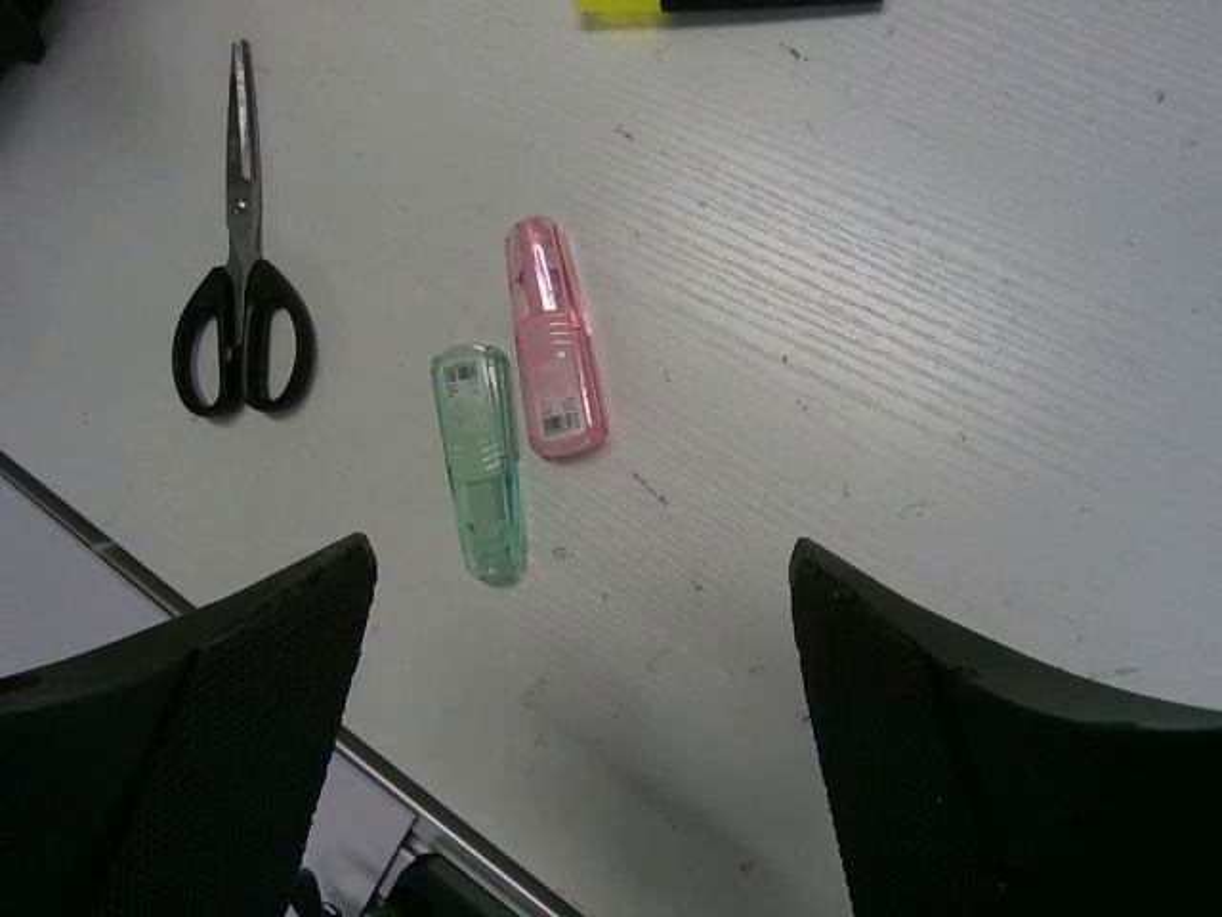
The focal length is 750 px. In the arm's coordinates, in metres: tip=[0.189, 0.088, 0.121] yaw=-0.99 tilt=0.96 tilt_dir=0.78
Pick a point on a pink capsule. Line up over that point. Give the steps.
Pink capsule: at (562, 402)
Spot straight below the gripper: (680, 532)
Offset right in the picture ≈ -0.038 m
Offset up in the picture ≈ 0.044 m
Picture right, in the arm's axes = (cos(yaw), sin(yaw)) = (cos(-0.99), sin(-0.99)) = (0.549, -0.836)
Picture up, in the arm's axes = (-sin(yaw), cos(yaw)) = (0.836, 0.549)
Move = offset right × picture right + offset up × picture up = -0.038 × (0.549, -0.836) + 0.044 × (0.836, 0.549) = (0.016, 0.056) m
Target = tip + move = (0.189, 0.088) + (0.016, 0.056) = (0.205, 0.144) m
Length of the move = √(0.016² + 0.056²) = 0.058 m
Lined up to begin with (within 0.02 m)? 0.058 ≥ 0.02, so no
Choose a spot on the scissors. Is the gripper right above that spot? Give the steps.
Scissors: at (239, 295)
Spot straight below the gripper: (680, 532)
Offset right in the picture ≈ -0.181 m
Offset up in the picture ≈ 0.092 m
Picture right, in the arm's axes = (cos(yaw), sin(yaw)) = (cos(-0.99), sin(-0.99)) = (0.549, -0.836)
Picture up, in the arm's axes = (-sin(yaw), cos(yaw)) = (0.836, 0.549)
Move = offset right × picture right + offset up × picture up = -0.181 × (0.549, -0.836) + 0.092 × (0.836, 0.549) = (-0.022, 0.202) m
Target = tip + move = (0.189, 0.088) + (-0.022, 0.202) = (0.167, 0.290) m
Length of the move = √((-0.022)² + 0.202²) = 0.203 m
Lined up (within 0.02 m)? 0.203 ≥ 0.02, so no
